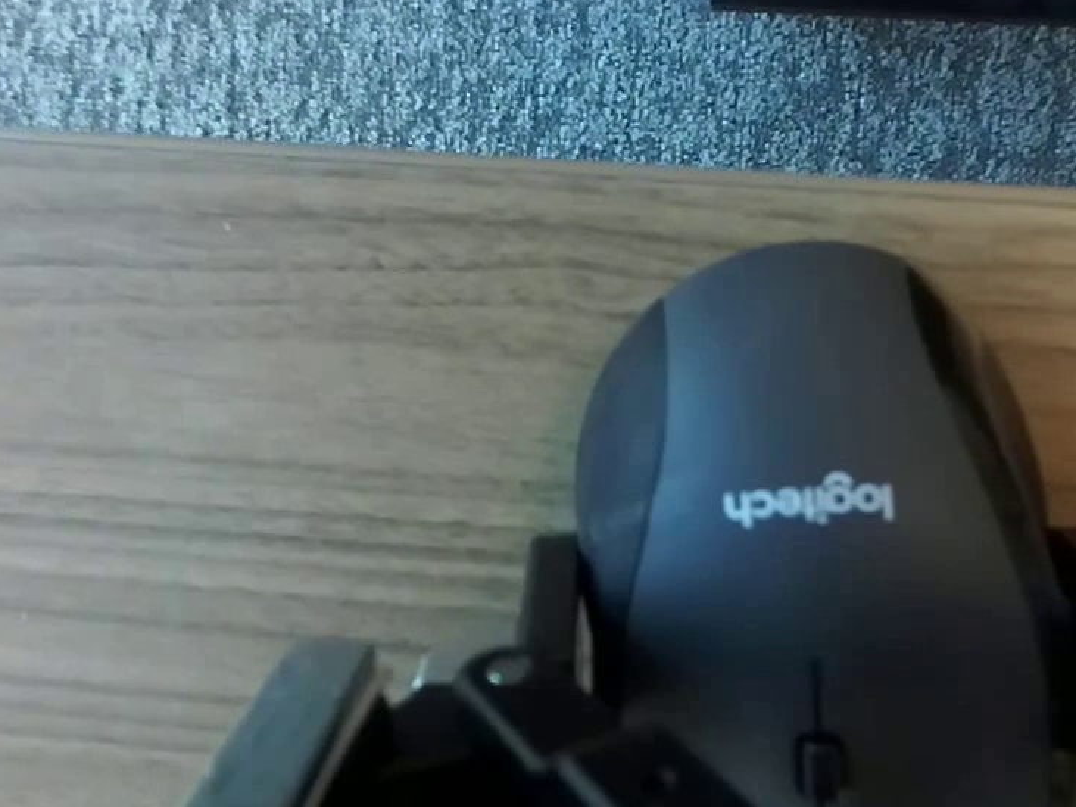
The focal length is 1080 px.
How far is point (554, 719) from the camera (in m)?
0.112
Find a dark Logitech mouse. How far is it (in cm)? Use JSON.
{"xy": [827, 614], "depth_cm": 13.0}
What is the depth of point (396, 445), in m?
0.185
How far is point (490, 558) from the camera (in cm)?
18.4
